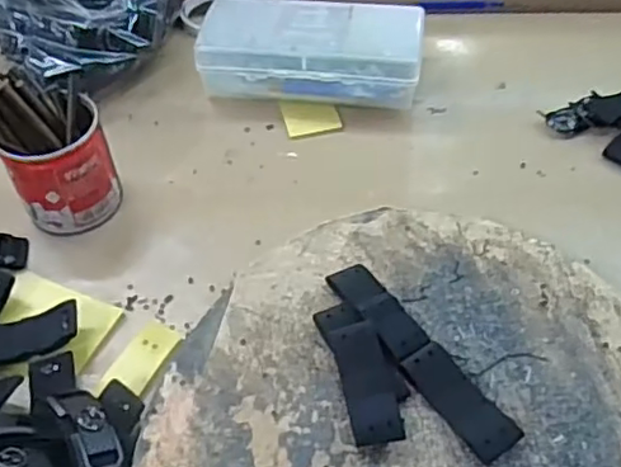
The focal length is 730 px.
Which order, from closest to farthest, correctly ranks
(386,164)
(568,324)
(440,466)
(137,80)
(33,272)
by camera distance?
(440,466)
(568,324)
(33,272)
(386,164)
(137,80)

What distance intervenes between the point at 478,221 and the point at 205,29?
25.2 centimetres

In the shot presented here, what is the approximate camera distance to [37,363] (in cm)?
41.1

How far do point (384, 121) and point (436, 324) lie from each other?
0.20m

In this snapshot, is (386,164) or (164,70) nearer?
(386,164)

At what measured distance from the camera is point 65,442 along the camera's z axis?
35.6 centimetres

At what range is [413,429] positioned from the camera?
369 millimetres

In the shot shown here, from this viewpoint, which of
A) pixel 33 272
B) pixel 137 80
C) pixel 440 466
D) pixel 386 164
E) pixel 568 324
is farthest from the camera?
pixel 137 80

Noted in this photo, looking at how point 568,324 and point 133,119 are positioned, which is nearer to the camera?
point 568,324

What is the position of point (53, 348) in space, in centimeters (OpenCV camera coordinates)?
(-14.7, 6.6, 41.4)

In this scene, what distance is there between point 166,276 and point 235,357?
89 millimetres

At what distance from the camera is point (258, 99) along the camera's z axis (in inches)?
22.49

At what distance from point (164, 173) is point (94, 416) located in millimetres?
208

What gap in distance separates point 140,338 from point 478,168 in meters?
0.26

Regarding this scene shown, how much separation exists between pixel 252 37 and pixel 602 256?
0.945ft

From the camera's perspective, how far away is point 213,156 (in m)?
0.53

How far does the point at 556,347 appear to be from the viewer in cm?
39.7

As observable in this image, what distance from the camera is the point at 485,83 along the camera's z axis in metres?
0.57

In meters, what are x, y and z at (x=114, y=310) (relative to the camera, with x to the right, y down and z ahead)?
(-0.118, 0.046, 0.437)

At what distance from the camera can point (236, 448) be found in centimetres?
36.4

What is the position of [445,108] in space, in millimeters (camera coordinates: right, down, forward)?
(102, -95, 554)

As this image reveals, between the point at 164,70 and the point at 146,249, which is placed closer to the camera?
the point at 146,249

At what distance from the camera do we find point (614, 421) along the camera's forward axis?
1.205ft
